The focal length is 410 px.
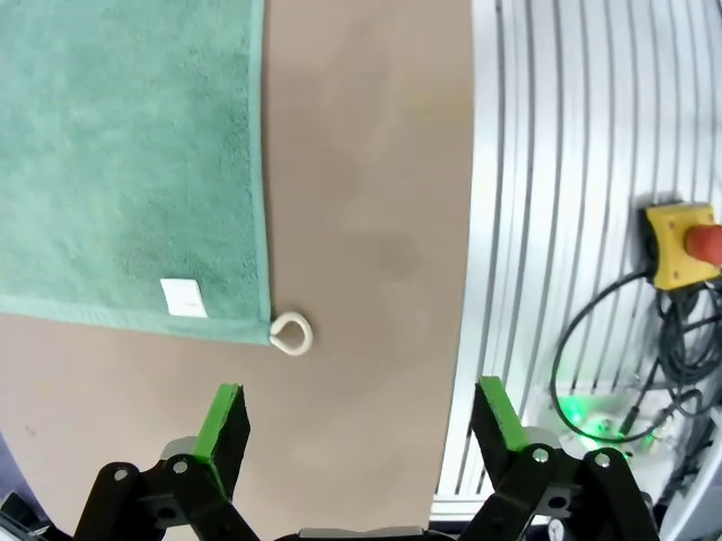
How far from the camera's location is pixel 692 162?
0.33 meters

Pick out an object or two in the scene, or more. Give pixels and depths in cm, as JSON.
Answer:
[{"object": "towel", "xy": [124, 157], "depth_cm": 25.6}, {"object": "yellow emergency button", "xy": [683, 242], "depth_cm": 30.4}]

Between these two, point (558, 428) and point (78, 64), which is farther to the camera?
point (558, 428)

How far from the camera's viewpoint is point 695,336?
15.45 inches

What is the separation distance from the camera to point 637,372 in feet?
1.36

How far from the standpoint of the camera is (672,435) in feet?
1.38

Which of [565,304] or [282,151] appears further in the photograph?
[565,304]

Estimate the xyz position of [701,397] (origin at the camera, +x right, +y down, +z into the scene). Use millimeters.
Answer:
(432, 151, 372)

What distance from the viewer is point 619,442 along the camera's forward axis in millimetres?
379

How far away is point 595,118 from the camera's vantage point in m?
0.34

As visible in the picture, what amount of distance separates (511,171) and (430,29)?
0.624ft

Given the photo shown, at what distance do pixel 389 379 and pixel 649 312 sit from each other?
33.2 cm

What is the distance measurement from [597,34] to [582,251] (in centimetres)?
22.8

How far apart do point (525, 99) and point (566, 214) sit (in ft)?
0.40

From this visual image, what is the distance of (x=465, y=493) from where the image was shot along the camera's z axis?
0.50 meters

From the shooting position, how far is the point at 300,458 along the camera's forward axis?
1.060 feet

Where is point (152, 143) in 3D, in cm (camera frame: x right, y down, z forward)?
(-14.4, -9.4, 25.1)

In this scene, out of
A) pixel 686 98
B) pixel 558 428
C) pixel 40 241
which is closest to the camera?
pixel 40 241
